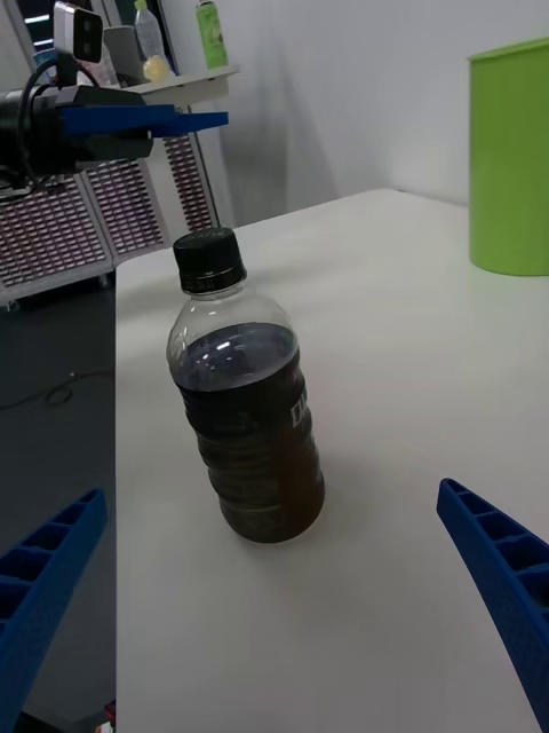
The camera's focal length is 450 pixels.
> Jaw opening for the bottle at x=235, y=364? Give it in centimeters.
6.2 cm
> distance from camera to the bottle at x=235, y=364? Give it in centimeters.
21.0 cm
